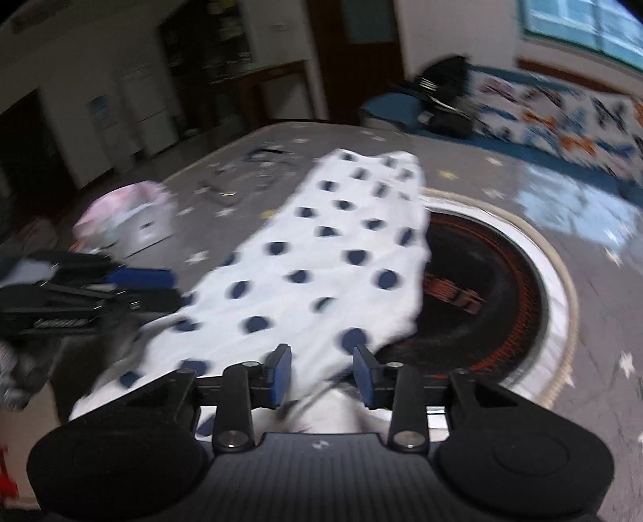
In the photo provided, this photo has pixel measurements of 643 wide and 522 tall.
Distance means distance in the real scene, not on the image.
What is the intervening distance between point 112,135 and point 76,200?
45.75 inches

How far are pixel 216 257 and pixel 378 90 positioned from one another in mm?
2629

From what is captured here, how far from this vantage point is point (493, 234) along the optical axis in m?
0.282

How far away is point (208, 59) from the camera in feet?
11.118

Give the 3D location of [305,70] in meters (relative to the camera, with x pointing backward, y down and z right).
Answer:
(-2.505, -1.853, -0.148)

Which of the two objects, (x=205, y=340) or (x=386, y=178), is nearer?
(x=205, y=340)

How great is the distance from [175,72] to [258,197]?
5.224 metres

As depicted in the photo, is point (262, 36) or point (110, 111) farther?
point (110, 111)

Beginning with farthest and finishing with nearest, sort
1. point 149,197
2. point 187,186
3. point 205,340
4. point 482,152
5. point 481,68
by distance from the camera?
point 481,68, point 187,186, point 482,152, point 149,197, point 205,340

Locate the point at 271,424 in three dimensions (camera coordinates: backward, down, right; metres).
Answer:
(-0.172, 0.105, -0.032)

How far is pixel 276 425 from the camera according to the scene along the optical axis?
0.172 metres

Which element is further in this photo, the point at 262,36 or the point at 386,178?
the point at 262,36

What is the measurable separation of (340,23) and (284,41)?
23.34 inches

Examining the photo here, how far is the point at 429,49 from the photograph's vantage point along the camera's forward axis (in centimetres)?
167.3

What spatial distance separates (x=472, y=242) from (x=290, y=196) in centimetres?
24.1

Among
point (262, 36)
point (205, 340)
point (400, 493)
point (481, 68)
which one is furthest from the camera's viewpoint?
point (262, 36)

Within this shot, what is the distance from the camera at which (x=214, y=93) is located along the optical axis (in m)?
2.326

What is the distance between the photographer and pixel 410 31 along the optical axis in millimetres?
1654

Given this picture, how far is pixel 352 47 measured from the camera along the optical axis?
2228 mm

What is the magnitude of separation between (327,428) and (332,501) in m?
0.149

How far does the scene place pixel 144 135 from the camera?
12.181 feet

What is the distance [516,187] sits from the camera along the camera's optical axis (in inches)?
13.52

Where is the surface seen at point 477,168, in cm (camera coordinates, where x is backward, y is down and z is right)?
(-39.5, -14.1, 23.3)
